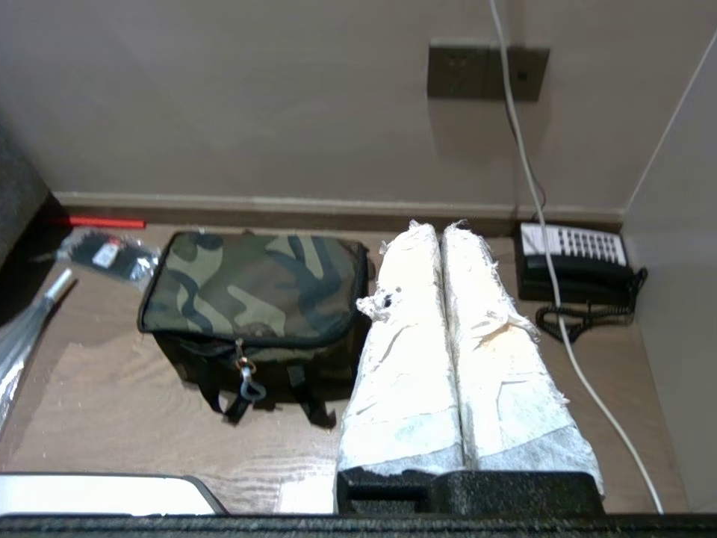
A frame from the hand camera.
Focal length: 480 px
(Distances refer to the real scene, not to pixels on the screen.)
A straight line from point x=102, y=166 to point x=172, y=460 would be 0.57 metres long.
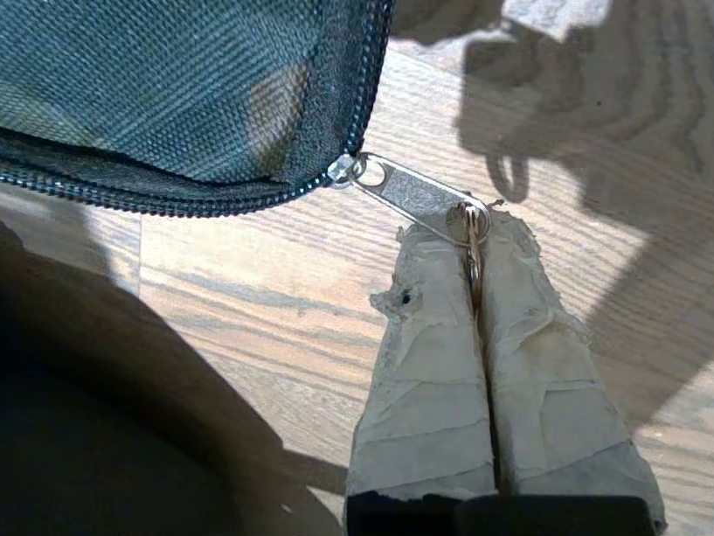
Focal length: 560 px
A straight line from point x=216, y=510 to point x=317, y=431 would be 0.10 metres long.
